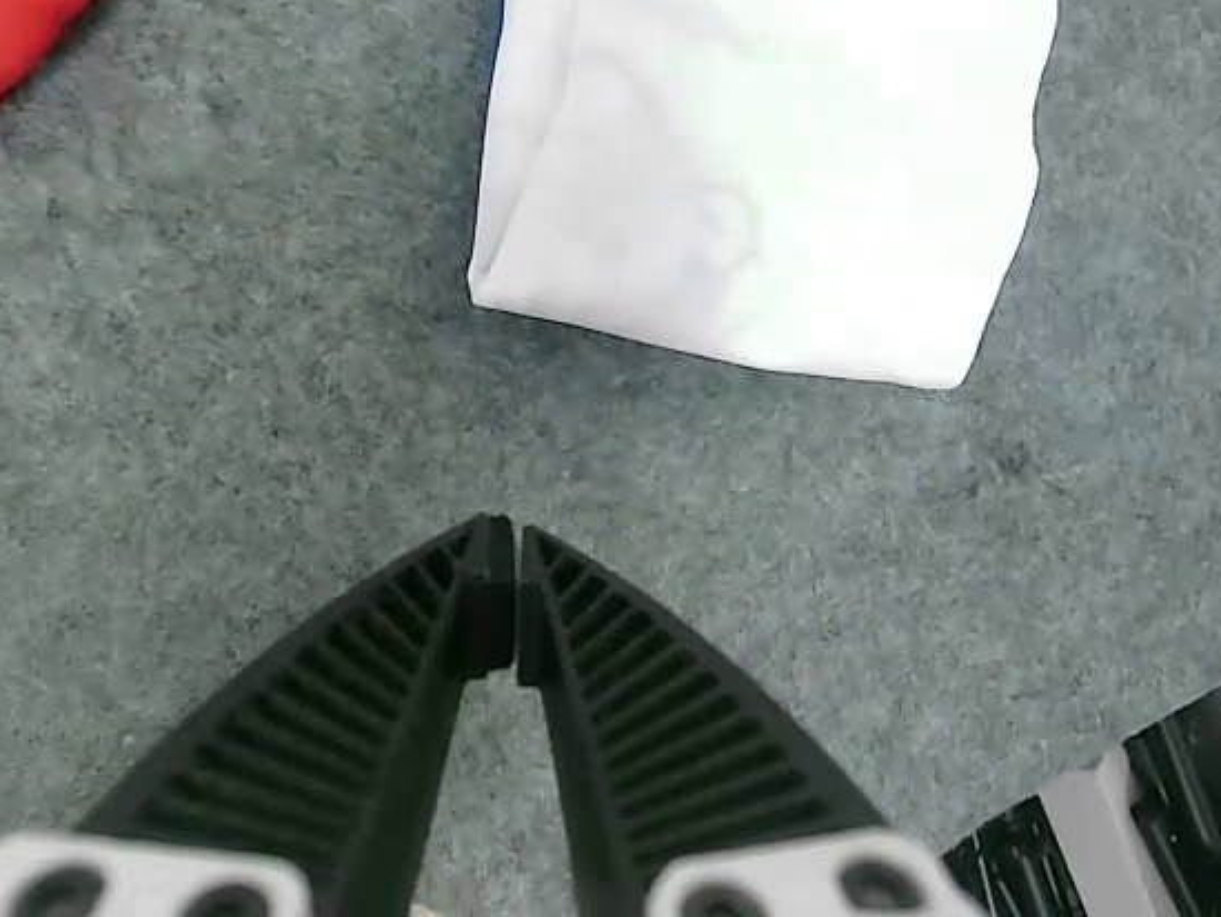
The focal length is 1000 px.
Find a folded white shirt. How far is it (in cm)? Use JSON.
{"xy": [784, 98], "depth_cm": 26.7}
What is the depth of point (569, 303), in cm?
25.5
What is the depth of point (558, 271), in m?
0.252
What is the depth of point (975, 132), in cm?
27.8
